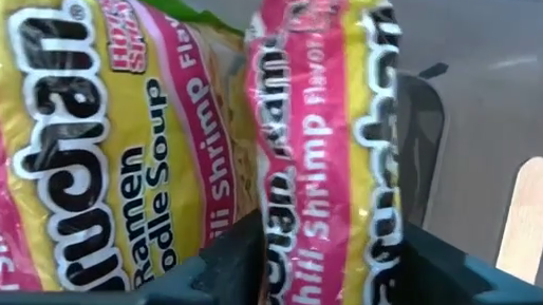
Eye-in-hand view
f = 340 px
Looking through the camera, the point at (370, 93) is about 6.7 cm away.
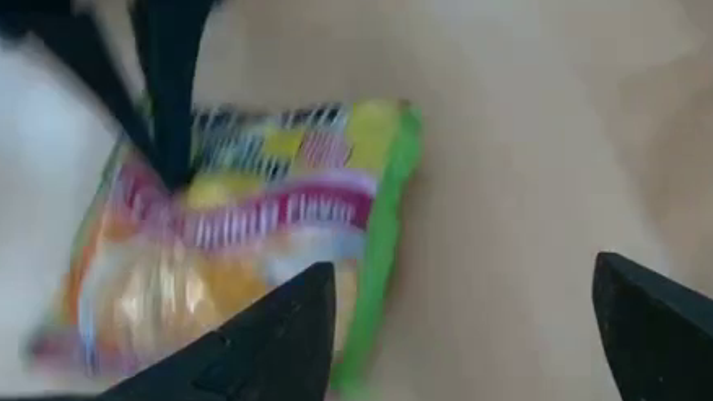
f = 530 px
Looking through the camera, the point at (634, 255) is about 16.2 cm away.
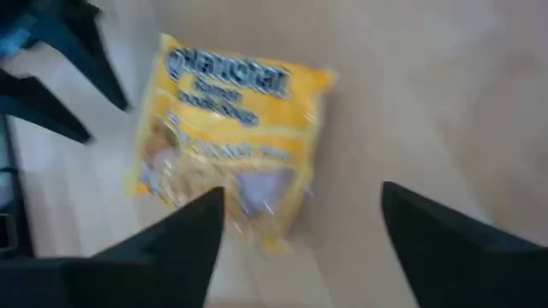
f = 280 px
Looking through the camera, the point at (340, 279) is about 15.7 cm away.
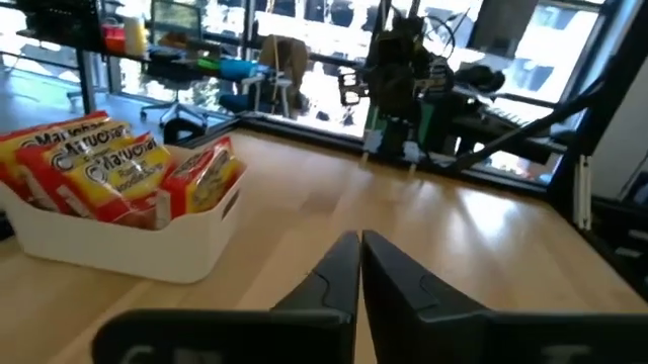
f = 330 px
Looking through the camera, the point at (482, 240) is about 50.4 cm away.
